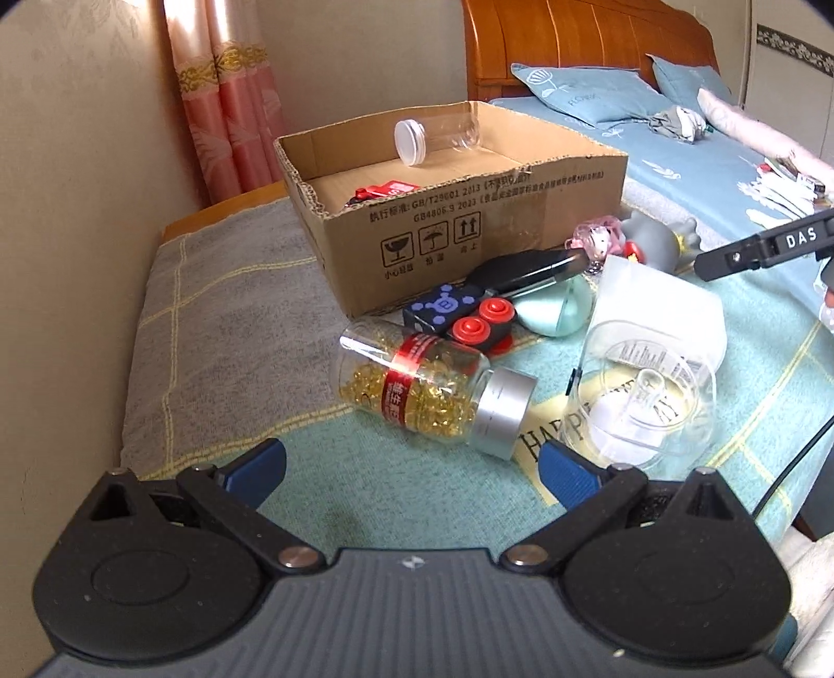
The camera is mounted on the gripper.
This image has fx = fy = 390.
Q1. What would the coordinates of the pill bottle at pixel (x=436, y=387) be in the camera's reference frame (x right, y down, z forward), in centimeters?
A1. (1.0, 1.6, 16.2)

